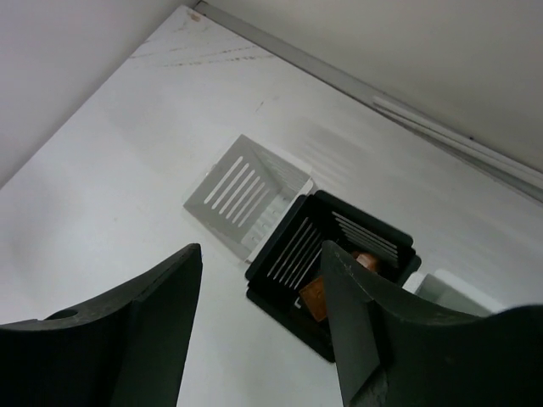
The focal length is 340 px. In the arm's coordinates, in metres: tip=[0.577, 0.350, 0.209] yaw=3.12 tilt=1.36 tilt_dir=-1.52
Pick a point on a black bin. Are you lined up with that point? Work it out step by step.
Black bin: pixel (285, 266)
Going straight down, the gripper lands at: (331, 311)
Offset right in the image ≈ -0.019 m
Offset up in the image ≈ 0.023 m
Image right, in the arm's axes = (cos(yaw), sin(yaw)) = (cos(3.12), sin(3.12)) = (-1.000, 0.022)
Image up, in the arm's axes = (-sin(yaw), cos(yaw)) = (-0.022, -1.000)
Move = offset right × image right + offset up × image up = -0.019 × (-1.000, 0.022) + 0.023 × (-0.022, -1.000) = (0.018, -0.023) m
Target = tip + move = (0.577, 0.350) + (0.018, -0.023) = (0.595, 0.327) m
Distance to move = √(0.018² + (-0.023)²) = 0.029 m
Lined up (within 0.02 m)? 0.029 ≥ 0.02, so no
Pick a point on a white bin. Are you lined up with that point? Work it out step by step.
White bin: pixel (248, 191)
Going straight down, the gripper lands at: (331, 311)
Offset right in the image ≈ -0.060 m
Offset up in the image ≈ 0.104 m
Image right, in the arm's axes = (cos(yaw), sin(yaw)) = (cos(3.12), sin(3.12)) = (-1.000, 0.022)
Image up, in the arm's axes = (-sin(yaw), cos(yaw)) = (-0.022, -1.000)
Move = offset right × image right + offset up × image up = -0.060 × (-1.000, 0.022) + 0.104 × (-0.022, -1.000) = (0.058, -0.105) m
Target = tip + move = (0.577, 0.350) + (0.058, -0.105) = (0.635, 0.245) m
Distance to move = √(0.058² + (-0.105)²) = 0.120 m
Lined up (within 0.02 m)? 0.120 ≥ 0.02, so no
